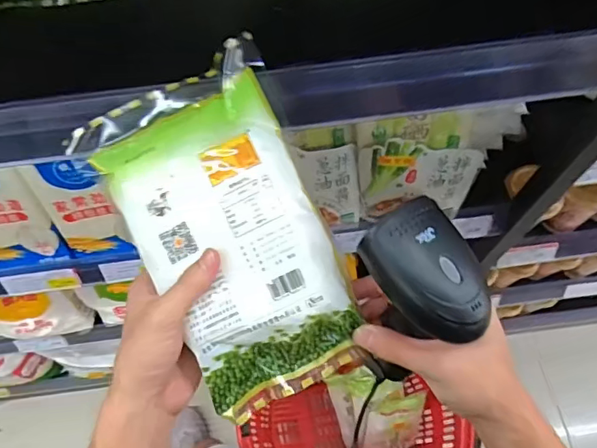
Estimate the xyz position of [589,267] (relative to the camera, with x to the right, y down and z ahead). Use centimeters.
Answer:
(57.2, 8.7, 102.4)

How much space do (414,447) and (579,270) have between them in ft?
1.780

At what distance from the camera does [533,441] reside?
33.9 cm

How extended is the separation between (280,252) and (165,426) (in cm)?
15.1

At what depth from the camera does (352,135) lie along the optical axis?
0.593m

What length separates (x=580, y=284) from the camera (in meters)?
1.083

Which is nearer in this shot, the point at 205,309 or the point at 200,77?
the point at 205,309

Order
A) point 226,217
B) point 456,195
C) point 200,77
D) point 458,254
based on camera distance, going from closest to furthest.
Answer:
1. point 458,254
2. point 226,217
3. point 200,77
4. point 456,195

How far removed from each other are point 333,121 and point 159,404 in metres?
0.368

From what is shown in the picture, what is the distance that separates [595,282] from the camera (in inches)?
42.96

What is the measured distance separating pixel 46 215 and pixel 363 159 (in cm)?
38.7

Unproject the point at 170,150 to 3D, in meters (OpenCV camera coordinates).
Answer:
(-0.094, -0.054, 0.362)

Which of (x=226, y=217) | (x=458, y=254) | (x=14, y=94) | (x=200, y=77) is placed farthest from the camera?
(x=14, y=94)

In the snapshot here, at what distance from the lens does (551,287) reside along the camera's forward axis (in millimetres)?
1106

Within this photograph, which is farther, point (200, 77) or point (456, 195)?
point (456, 195)

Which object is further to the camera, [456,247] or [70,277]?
[70,277]

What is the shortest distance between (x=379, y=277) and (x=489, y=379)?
100mm

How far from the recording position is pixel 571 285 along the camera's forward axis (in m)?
1.090

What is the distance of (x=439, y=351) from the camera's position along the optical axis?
33.0 cm

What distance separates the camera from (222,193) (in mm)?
348

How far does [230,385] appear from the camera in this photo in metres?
0.364

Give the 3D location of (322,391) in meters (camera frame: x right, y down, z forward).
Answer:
(0.062, 0.438, 1.322)

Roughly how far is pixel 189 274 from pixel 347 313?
113mm
